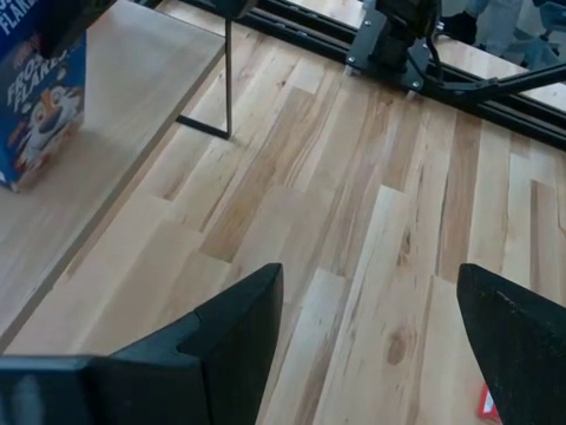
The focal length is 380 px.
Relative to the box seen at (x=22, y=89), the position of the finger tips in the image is lower.
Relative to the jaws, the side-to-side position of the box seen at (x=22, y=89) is 18.3 centimeters left.
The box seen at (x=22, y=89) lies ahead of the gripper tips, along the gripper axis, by 11.9 centimeters.
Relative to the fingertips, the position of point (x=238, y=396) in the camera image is lower.
